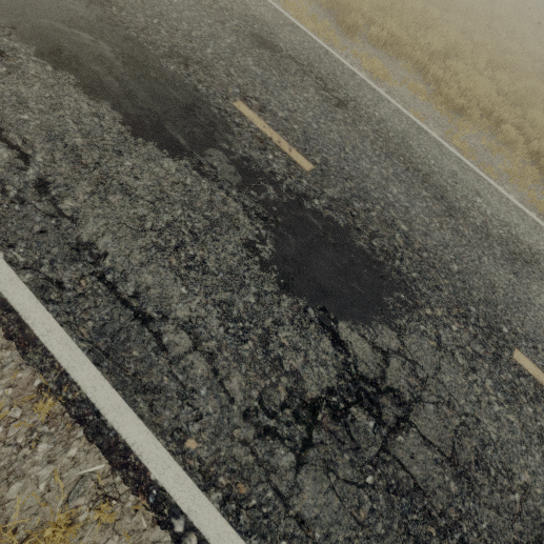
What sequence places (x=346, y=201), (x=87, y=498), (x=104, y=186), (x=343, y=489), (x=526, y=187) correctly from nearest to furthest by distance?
(x=87, y=498), (x=343, y=489), (x=104, y=186), (x=346, y=201), (x=526, y=187)

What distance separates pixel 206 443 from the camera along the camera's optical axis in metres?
2.76

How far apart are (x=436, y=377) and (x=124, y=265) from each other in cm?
345

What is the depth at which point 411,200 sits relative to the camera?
5235mm

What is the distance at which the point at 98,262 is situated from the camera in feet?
10.0

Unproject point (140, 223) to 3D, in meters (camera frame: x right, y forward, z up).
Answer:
(-1.36, 3.37, 0.51)

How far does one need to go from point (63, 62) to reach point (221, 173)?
245cm

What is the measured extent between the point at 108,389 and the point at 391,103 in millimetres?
7099

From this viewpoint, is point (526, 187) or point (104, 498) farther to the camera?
point (526, 187)

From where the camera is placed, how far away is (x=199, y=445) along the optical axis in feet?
8.97

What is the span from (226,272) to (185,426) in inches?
57.4

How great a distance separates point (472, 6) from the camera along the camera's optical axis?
12.6 metres

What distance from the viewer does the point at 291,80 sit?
5677 millimetres

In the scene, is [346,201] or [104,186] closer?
[104,186]

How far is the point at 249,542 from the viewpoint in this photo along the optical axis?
8.51ft

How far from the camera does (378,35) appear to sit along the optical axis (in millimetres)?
8291

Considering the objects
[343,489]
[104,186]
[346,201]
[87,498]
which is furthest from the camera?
[346,201]

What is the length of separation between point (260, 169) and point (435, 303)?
277cm

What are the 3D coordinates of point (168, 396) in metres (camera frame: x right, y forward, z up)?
(-0.86, 2.80, -1.02)

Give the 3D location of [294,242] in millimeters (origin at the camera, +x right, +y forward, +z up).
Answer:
(250, 3961, 359)

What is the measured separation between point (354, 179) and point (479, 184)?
3068 mm

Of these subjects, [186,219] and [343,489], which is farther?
[186,219]

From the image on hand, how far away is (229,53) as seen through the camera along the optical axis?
5.37 m
